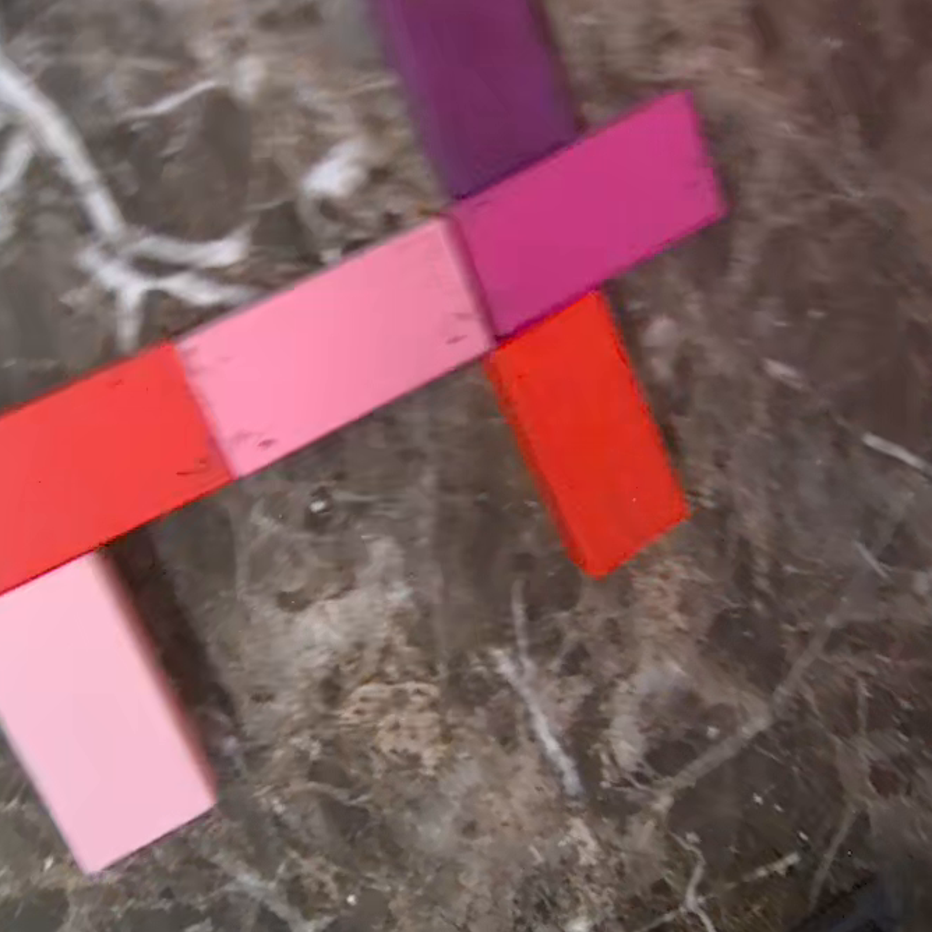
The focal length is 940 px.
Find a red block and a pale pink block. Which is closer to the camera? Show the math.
Red block: pixel (581, 430), depth ≈ 21.8 cm
Pale pink block: pixel (85, 709), depth ≈ 19.4 cm
Compare the depths: 19.4 < 21.8
Closer to the camera: pale pink block
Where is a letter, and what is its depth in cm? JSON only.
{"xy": [336, 346], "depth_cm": 19.6}
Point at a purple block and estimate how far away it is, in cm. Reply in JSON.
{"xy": [455, 11], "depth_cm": 19.2}
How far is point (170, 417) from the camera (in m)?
0.188
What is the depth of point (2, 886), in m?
0.210
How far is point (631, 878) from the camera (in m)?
0.266
